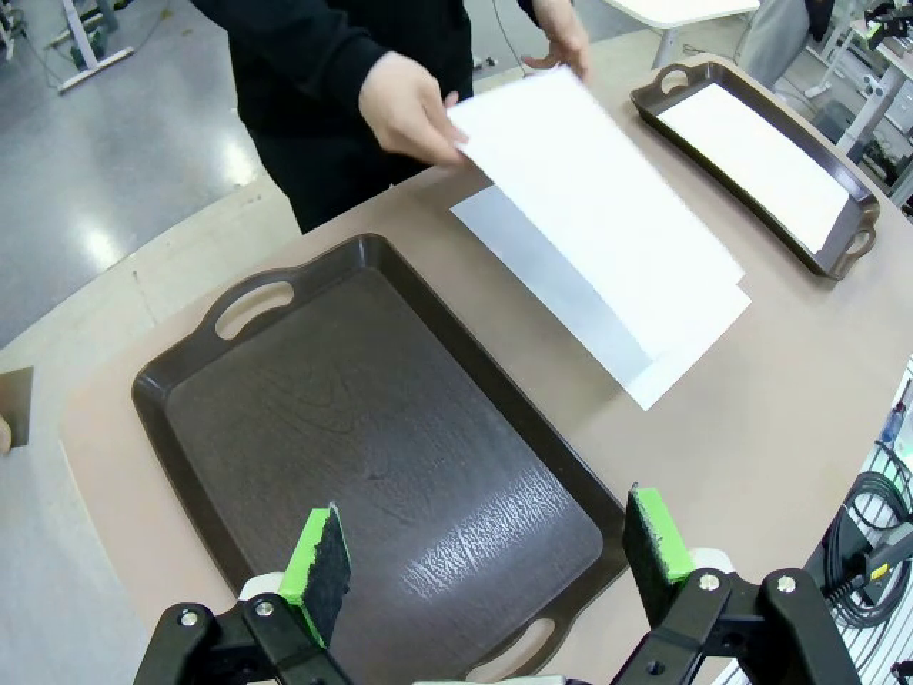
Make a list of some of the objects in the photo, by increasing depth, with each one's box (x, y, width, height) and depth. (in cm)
- dark brown tray: [133, 235, 492, 450]; 41.0 cm
- dark brown tray: [631, 61, 249, 219]; 58.0 cm

